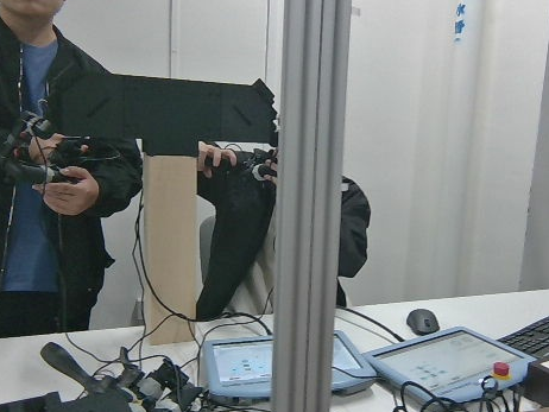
The range from the camera to the surface at (121, 181) is 1.291 m.
The estimated depth of the surface at (484, 260) from the camera is 2.540 m.
Going straight from the surface at (397, 398) to the surface at (484, 260) covers 1.765 m.
Relative to the camera, the surface at (524, 363) sits at a depth of 1.032 m.
Of the surface at (172, 264) and the surface at (397, 398), the one farther from the camera is the surface at (172, 264).
